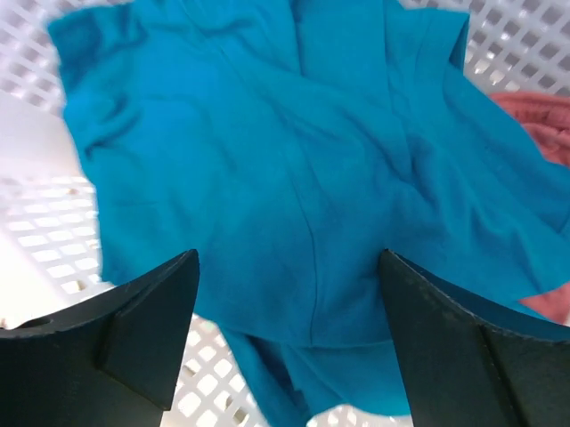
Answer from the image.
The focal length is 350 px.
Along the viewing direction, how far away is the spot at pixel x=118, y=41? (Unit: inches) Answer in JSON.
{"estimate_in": 7.6}
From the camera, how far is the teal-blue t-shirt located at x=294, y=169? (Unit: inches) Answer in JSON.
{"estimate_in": 6.9}
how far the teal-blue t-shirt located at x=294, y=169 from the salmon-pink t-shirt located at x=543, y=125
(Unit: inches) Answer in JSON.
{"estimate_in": 5.3}
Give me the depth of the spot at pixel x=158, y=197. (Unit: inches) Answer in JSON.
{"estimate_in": 7.2}
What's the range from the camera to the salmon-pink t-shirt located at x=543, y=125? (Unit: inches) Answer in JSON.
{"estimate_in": 7.2}
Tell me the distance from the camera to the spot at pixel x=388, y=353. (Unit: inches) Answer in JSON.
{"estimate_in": 6.3}
